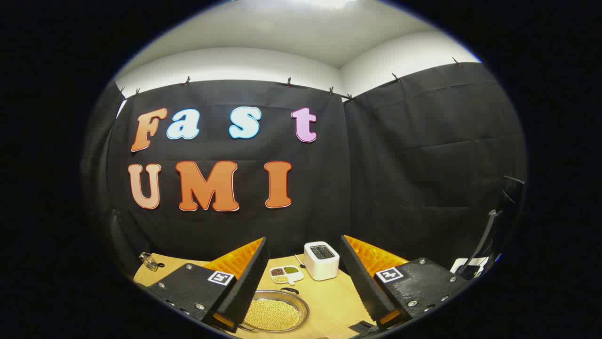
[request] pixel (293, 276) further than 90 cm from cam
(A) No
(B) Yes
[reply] A
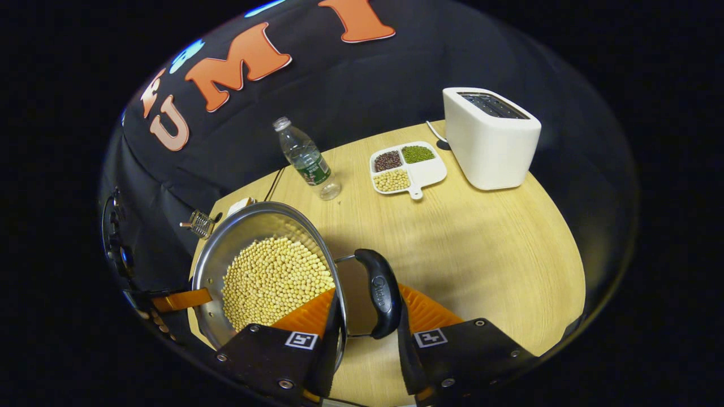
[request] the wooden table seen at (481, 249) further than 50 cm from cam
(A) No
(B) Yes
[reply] A
